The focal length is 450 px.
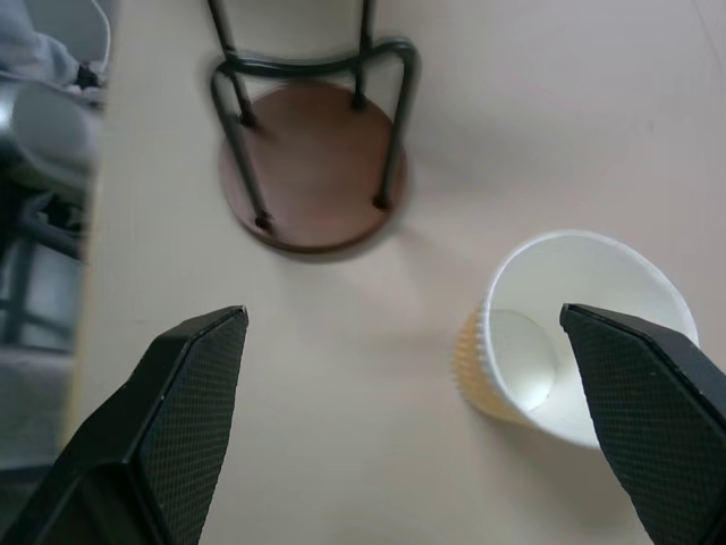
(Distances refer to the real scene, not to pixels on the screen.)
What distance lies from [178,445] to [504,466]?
18.5cm

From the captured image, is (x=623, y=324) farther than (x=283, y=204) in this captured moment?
No

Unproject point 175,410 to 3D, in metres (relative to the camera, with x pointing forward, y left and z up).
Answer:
(0.066, 0.027, -0.020)

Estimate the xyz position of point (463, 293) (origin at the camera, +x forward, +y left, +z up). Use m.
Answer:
(0.237, -0.056, -0.012)

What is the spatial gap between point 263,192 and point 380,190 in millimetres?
64

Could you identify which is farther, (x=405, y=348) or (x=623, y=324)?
(x=405, y=348)

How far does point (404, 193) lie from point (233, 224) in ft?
0.318

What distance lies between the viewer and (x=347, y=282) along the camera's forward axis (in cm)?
23.8

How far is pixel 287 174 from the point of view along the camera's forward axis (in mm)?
250

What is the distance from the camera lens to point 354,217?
0.801 feet

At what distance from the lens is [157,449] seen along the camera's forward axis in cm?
6.0

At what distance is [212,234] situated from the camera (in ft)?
0.797

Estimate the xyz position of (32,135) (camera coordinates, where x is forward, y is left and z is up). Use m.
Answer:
(0.372, 0.273, 0.114)

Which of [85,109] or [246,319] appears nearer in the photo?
[246,319]

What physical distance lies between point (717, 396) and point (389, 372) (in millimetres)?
169

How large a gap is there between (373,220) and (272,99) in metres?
0.097

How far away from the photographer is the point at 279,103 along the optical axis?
0.866ft

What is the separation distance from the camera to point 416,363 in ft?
0.742

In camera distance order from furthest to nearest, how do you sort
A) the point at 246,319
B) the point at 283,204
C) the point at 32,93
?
the point at 32,93, the point at 283,204, the point at 246,319

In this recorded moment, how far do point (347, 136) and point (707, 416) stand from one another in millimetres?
229

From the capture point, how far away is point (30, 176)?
38.4cm

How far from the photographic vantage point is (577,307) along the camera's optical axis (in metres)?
0.100

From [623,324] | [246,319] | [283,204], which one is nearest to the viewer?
[623,324]
